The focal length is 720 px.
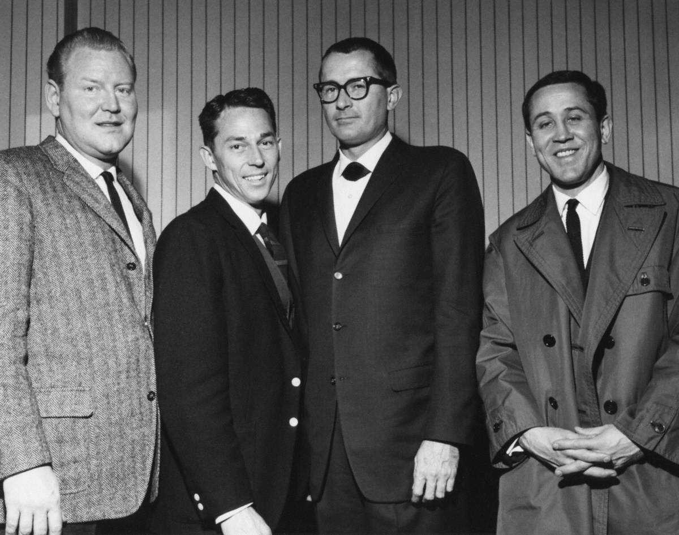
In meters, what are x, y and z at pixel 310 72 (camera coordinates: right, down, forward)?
(-0.16, -1.09, 4.04)

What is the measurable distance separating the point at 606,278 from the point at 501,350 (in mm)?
445

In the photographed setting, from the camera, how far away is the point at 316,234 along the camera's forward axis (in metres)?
2.81

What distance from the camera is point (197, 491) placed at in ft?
7.39

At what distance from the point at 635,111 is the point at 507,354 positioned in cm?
212

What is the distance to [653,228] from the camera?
97.0 inches

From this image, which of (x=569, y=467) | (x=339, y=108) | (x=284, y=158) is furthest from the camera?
(x=284, y=158)

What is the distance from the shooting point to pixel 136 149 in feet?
13.0

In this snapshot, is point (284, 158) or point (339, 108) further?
point (284, 158)

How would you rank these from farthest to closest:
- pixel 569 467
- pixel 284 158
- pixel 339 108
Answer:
pixel 284 158 → pixel 339 108 → pixel 569 467

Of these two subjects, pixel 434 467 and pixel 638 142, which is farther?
pixel 638 142

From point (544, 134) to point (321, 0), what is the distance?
189cm

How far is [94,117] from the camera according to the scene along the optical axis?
8.12 feet

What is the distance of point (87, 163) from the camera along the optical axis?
2.50 metres

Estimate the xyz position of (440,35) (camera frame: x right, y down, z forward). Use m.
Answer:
(0.57, -1.31, 4.06)

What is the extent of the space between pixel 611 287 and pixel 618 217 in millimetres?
271

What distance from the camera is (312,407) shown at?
2.64m

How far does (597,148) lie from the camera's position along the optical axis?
8.93 ft

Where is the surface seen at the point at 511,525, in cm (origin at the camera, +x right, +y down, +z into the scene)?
(60, 90, 251)

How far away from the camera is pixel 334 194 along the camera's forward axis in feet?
9.58

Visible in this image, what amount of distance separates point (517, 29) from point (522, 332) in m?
2.18

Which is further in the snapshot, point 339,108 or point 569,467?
point 339,108

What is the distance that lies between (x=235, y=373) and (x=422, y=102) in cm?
223
